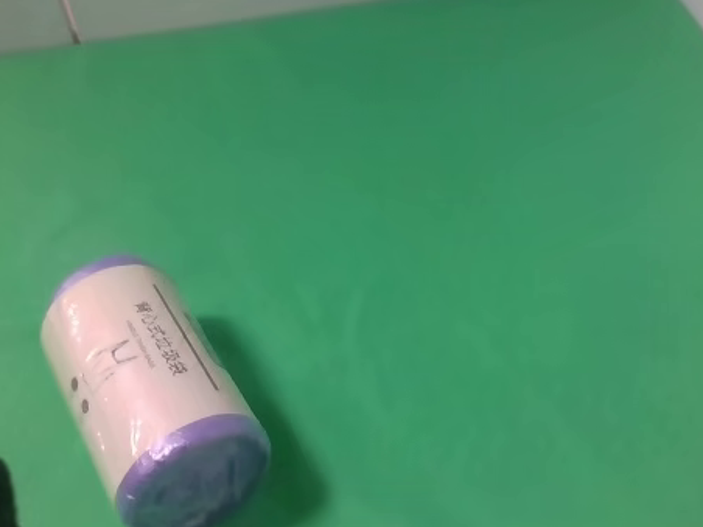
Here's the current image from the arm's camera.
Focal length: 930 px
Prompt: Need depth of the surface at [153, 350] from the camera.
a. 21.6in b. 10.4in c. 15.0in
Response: c.

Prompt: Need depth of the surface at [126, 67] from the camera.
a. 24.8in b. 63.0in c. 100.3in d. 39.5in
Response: a.

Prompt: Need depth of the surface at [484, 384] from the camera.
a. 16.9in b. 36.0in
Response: a.

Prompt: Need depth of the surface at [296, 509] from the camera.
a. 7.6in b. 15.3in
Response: b.

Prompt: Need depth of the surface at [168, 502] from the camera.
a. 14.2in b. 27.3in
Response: a.

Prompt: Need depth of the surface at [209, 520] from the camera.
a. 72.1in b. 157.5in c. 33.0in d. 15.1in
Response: d.

